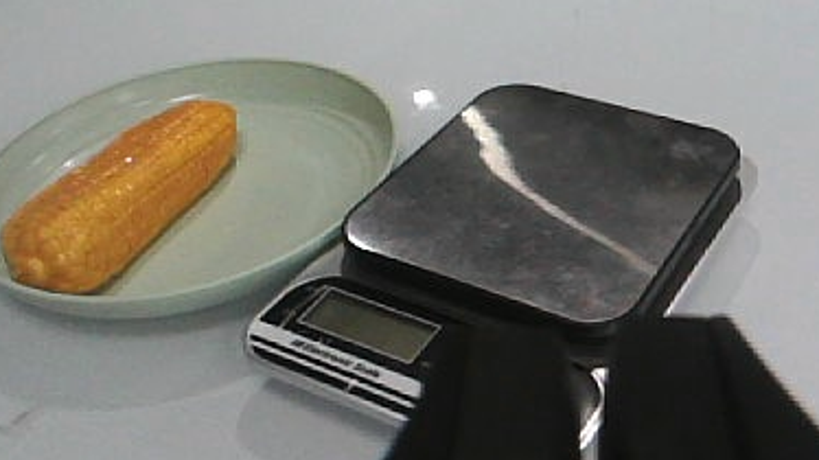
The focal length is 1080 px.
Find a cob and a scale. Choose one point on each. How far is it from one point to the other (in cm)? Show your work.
Cob: at (79, 231), depth ~ 45.3 cm
Scale: at (557, 209), depth ~ 44.9 cm
Offset across the image ~ 19.9 cm
Depth offset = 45.3 - 44.9 = 0.4 cm
Distance = sqrt(offset across the image**2 + depth offset**2) = sqrt(19.9**2 + 0.4**2) = 19.9 cm
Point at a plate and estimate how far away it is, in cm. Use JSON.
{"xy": [314, 130], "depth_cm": 56.9}
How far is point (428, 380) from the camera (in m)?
0.10
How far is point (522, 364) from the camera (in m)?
0.10
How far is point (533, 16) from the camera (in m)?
0.69
